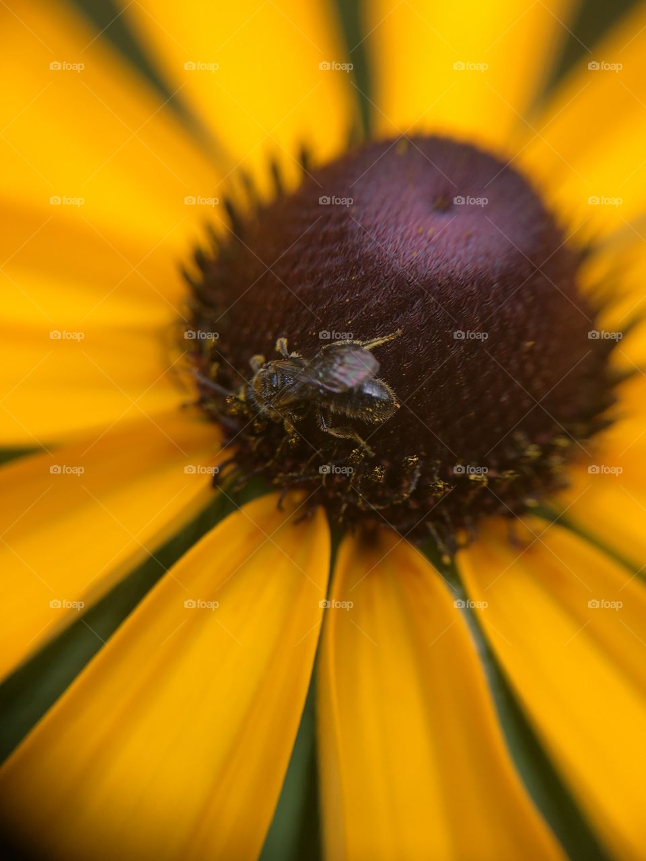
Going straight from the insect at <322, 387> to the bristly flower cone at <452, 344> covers 0.5 centimeters.
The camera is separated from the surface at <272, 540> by 4.4 centimeters.
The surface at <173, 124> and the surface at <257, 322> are 1.4 centimeters apart.
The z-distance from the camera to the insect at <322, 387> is 4.1 centimeters.
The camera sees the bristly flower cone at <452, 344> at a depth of 4.2 centimeters.
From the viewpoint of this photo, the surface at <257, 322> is 4.4 centimeters away.
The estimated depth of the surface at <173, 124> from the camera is 5.3 centimeters.
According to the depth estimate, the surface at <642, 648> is 4.3 centimeters from the camera.
